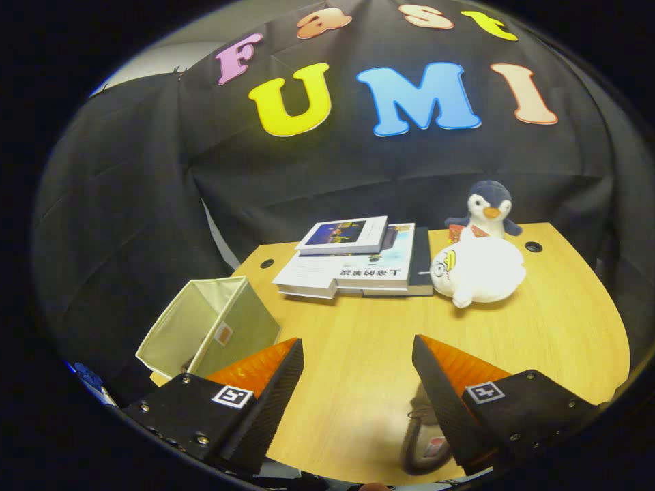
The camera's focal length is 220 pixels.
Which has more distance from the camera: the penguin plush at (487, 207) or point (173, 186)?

That would be point (173, 186).

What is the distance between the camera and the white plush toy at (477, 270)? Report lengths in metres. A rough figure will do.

It's roughly 0.33 metres from the lens.

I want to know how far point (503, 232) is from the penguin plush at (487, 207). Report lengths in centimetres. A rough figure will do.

roughly 9 centimetres

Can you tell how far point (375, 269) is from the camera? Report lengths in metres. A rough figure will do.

It's 0.45 metres away.

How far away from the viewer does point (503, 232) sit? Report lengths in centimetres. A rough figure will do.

About 39 centimetres from the camera.

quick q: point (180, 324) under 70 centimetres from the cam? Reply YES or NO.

YES

